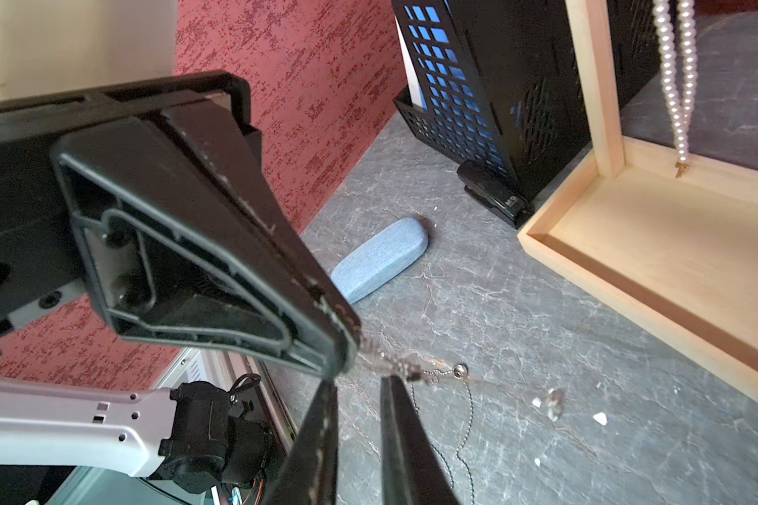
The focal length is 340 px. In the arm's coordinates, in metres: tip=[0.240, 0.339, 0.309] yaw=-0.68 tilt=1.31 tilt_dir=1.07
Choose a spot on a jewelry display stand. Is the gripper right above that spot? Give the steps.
Jewelry display stand: pixel (715, 253)
Spot straight below the gripper: (359, 397)
Offset right in the picture: about 0.181 m
Offset up in the picture: about 0.153 m
Picture right, in the arm's axes = (cos(yaw), sin(yaw)) = (cos(-0.68), sin(-0.68)) = (0.778, -0.629)
Picture up, in the arm's axes = (-sin(yaw), cos(yaw)) = (0.629, 0.778)
Move = offset right * picture right + offset up * picture up = 0.181 * (0.778, -0.629) + 0.153 * (0.629, 0.778) = (0.237, 0.005) m
New position = tip + move = (0.240, 0.339) + (0.237, 0.005) = (0.477, 0.344) m
Distance to move = sqrt(0.237^2 + 0.005^2) = 0.237 m
Lined up (within 0.02 m)? 0.237 >= 0.02, so no
